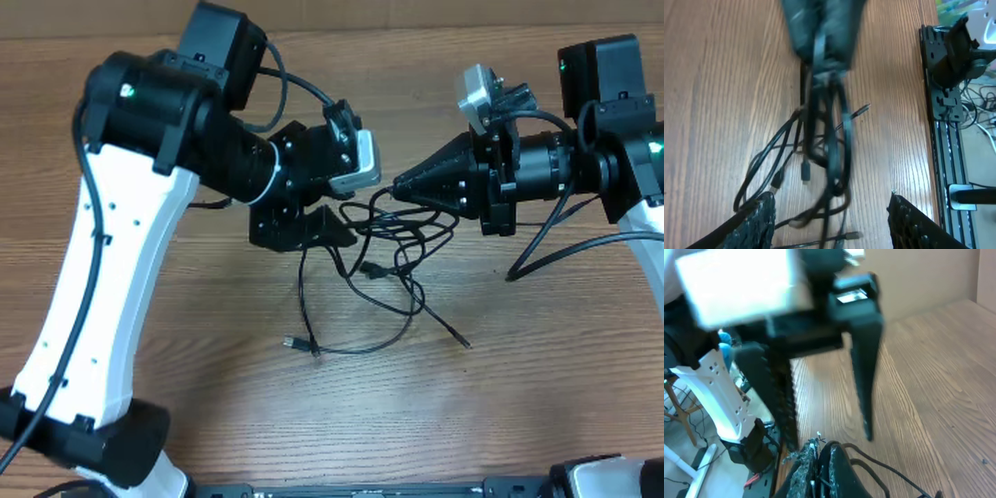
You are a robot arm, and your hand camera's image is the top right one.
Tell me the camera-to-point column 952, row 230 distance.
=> 0.392 metres
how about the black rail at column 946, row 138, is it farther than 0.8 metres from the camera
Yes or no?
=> No
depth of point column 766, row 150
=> 0.416 metres
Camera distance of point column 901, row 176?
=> 0.432 metres
